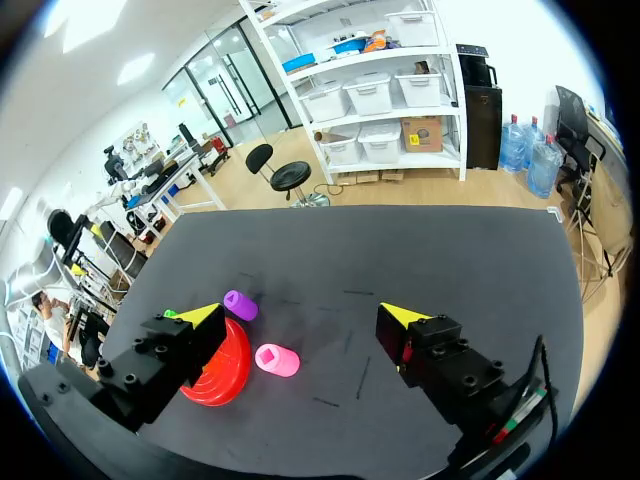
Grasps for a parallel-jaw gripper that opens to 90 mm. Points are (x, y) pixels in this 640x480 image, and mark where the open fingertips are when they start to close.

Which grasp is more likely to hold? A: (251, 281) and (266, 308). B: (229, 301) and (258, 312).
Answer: B

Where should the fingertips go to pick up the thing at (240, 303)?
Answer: [[234, 320], [252, 293]]

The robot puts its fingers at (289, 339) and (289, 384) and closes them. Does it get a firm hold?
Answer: Yes

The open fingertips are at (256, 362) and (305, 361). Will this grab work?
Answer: Yes

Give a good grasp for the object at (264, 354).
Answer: [[273, 380], [287, 341]]

